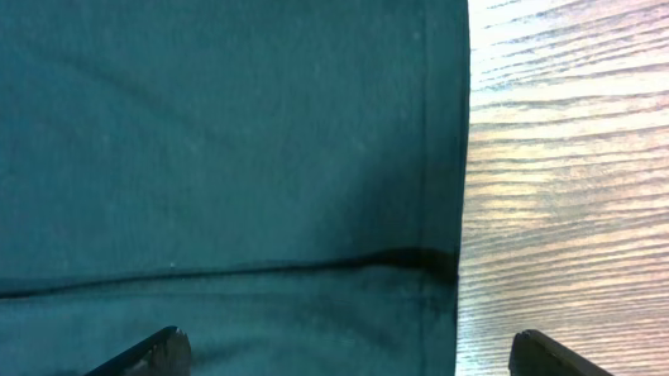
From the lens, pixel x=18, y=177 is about 25.2 cm away.
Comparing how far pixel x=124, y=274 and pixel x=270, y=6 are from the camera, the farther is pixel x=124, y=274.
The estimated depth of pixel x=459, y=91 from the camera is 19.7 cm.
